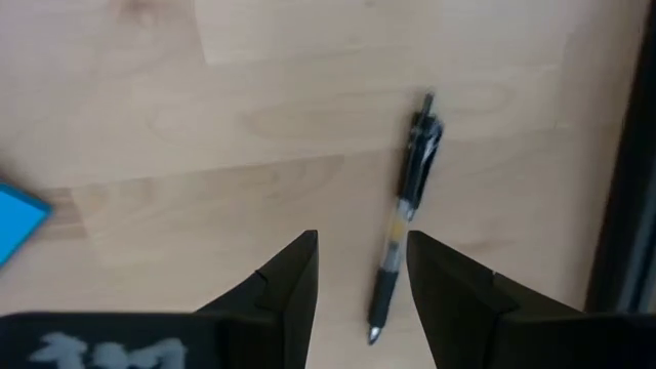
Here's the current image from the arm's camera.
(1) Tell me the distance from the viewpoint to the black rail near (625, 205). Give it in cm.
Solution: Close to 17.4cm.
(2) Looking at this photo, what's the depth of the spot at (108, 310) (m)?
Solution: The depth is 0.188m.
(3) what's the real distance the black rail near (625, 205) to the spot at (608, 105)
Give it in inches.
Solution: My estimate is 2.2in.
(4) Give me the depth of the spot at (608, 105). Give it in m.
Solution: 0.162m.
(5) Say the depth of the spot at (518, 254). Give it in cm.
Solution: It's roughly 19.2cm from the lens.
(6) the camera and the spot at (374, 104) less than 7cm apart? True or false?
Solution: False
